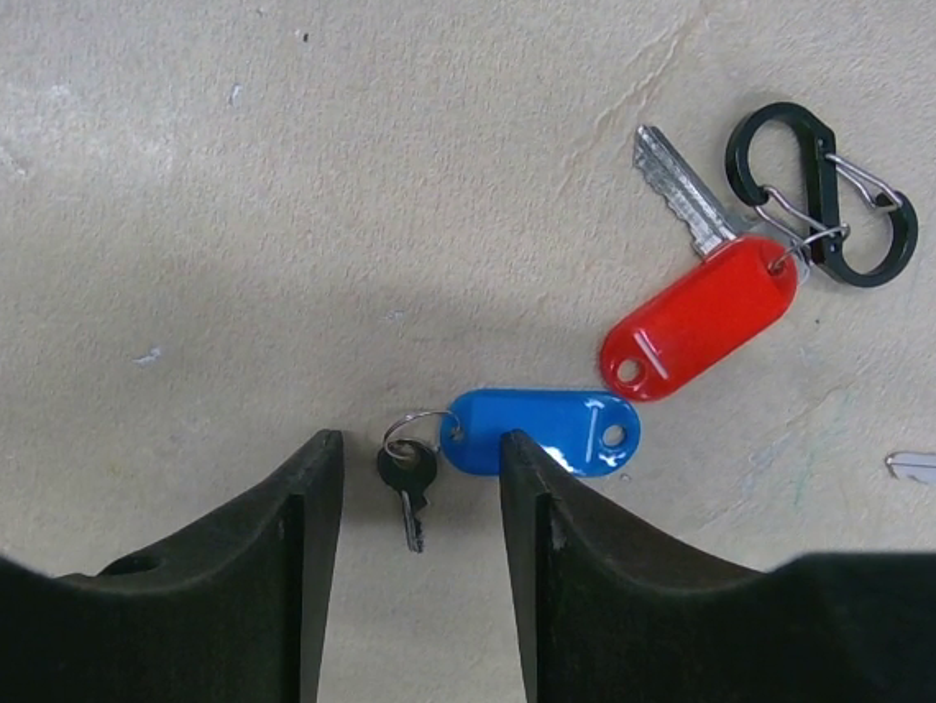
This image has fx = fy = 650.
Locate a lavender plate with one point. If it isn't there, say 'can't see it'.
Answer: can't see it
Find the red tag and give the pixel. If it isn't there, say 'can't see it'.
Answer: column 698, row 319
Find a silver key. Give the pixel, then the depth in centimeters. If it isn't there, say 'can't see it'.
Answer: column 679, row 186, 14 cm
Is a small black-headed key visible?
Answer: Yep
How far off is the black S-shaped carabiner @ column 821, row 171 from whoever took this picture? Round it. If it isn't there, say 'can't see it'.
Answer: 14 cm
